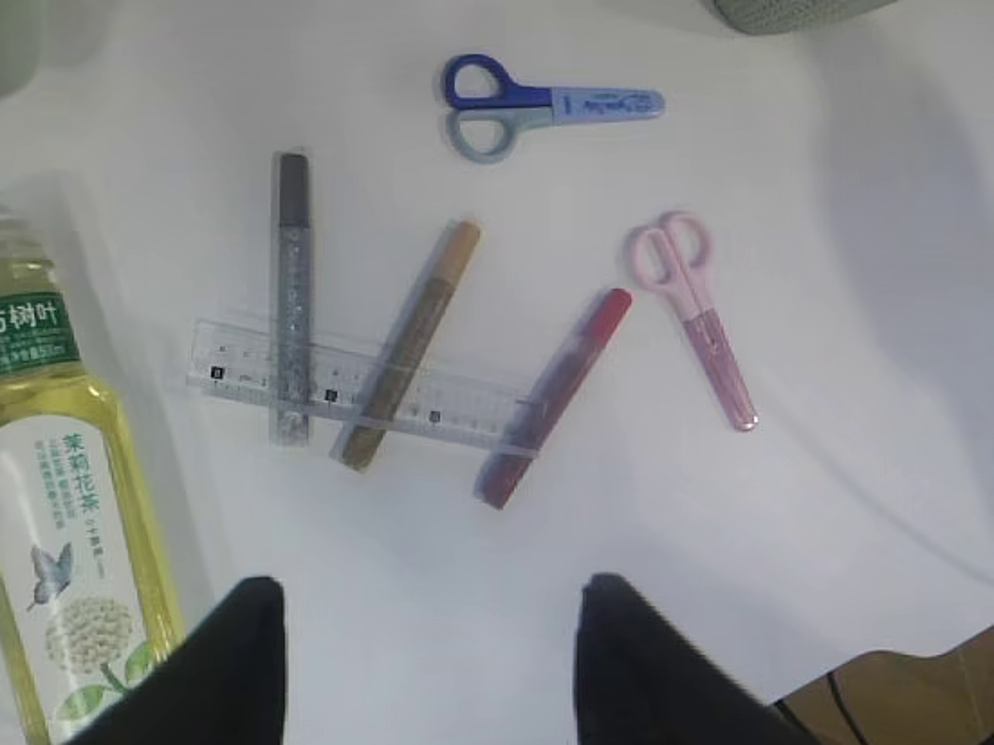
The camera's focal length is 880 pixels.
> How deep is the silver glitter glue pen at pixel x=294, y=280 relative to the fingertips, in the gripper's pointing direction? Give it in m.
About 0.287m along the axis.
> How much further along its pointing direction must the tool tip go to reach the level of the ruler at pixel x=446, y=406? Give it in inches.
11.4in or so.
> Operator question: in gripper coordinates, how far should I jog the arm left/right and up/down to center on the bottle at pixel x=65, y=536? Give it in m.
Move the gripper 0.126m left and 0.083m down.
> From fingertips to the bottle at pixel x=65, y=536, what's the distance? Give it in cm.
22.9cm.
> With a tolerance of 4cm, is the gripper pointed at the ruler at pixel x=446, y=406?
no
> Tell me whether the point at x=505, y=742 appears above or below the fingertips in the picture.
The point at x=505, y=742 appears below the fingertips in the picture.
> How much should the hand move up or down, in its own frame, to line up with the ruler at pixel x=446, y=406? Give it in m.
Move 0.080m down.
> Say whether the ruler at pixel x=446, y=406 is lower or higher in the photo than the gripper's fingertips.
In the photo, the ruler at pixel x=446, y=406 appears higher than the gripper's fingertips.
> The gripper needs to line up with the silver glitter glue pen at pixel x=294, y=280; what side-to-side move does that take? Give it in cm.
Around 5.9cm left.
